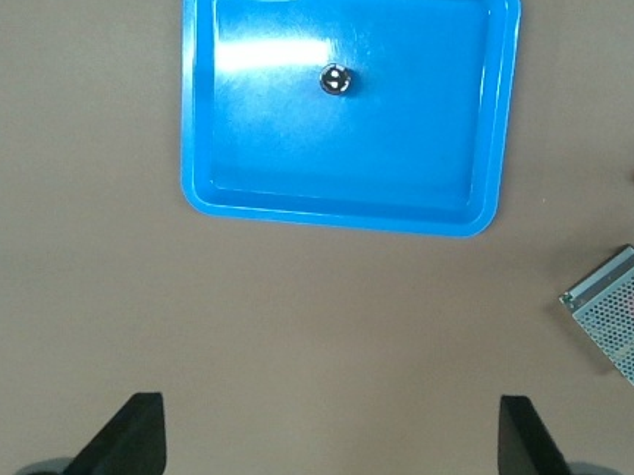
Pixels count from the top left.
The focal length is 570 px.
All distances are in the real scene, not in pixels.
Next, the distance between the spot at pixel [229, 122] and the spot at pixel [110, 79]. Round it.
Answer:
roughly 0.14 metres
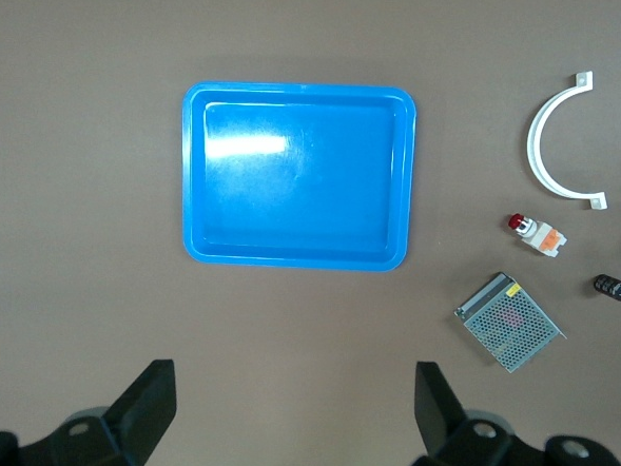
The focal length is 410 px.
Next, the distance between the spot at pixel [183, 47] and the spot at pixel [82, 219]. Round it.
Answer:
roughly 0.31 metres
